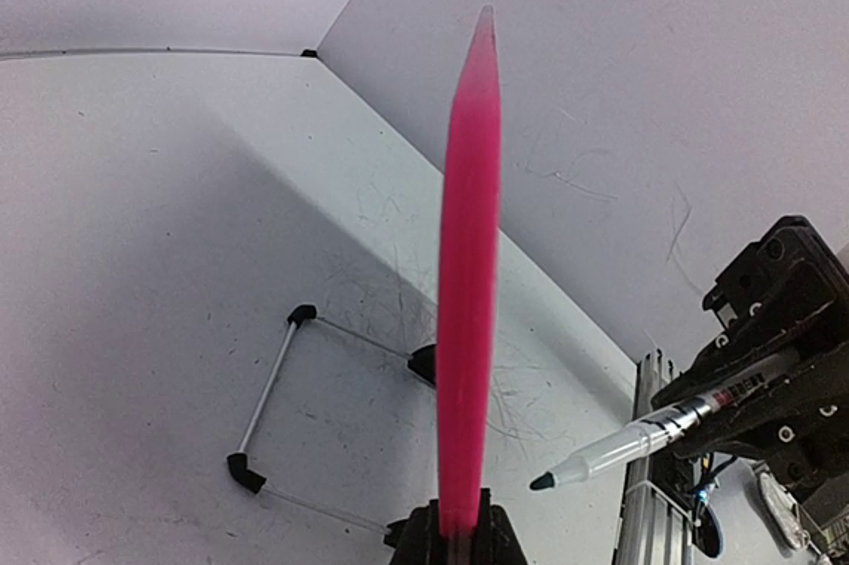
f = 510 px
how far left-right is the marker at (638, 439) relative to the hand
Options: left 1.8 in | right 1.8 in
right 1.8 in

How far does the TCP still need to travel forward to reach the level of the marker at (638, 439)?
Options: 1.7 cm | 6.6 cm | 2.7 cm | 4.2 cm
2.7 cm

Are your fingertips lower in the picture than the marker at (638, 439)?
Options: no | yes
yes

